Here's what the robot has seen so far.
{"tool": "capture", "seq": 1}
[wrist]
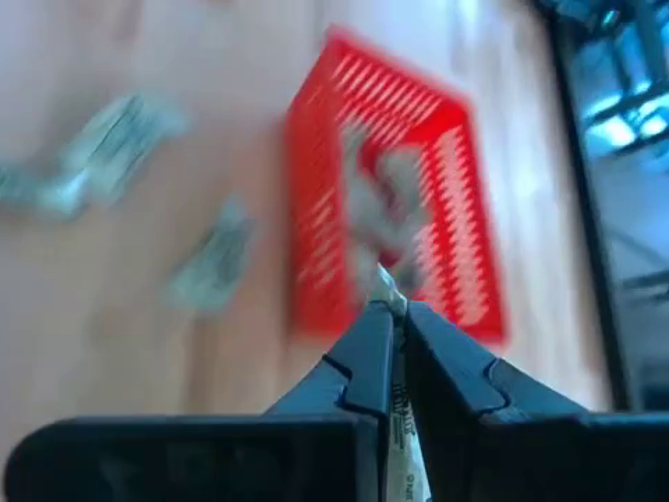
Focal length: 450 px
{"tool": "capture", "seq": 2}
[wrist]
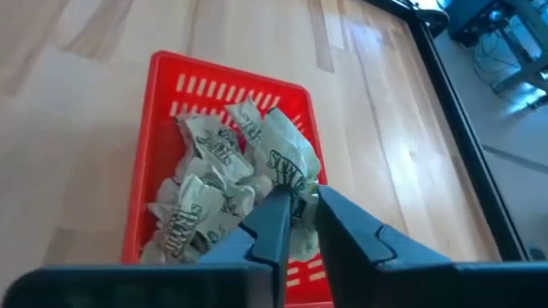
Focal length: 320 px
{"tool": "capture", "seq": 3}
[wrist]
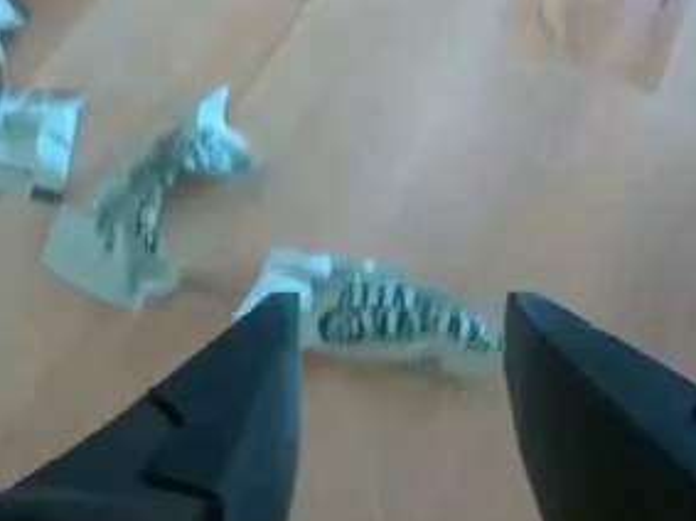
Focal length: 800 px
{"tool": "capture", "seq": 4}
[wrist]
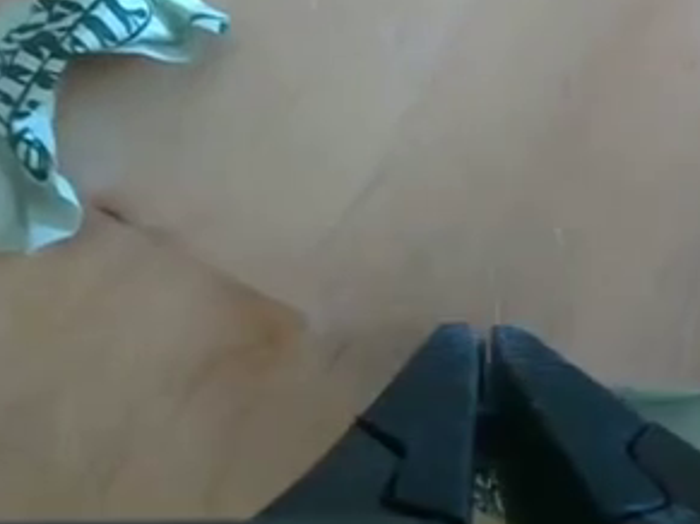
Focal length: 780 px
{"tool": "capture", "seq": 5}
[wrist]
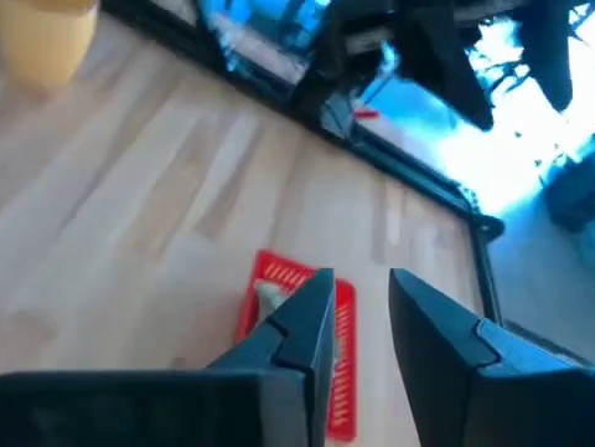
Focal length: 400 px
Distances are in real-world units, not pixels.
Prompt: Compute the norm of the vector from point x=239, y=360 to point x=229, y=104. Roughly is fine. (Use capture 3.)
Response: 11 cm

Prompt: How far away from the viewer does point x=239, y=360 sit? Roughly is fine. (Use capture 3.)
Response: 8 cm

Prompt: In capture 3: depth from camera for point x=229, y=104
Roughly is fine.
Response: 18 cm

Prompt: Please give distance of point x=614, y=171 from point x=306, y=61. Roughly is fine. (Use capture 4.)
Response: 5 cm

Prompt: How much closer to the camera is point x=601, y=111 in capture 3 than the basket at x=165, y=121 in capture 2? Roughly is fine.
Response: 5 cm

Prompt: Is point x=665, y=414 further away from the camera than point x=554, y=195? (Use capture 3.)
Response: No

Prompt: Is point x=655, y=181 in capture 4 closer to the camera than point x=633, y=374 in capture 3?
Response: No

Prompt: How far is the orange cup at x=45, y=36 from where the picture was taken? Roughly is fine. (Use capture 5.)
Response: 39 cm

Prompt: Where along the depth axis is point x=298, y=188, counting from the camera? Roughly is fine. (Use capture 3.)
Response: 17 cm

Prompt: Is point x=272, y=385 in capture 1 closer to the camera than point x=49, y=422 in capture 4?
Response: No

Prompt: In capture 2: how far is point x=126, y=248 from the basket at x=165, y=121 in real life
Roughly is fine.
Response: 12 cm

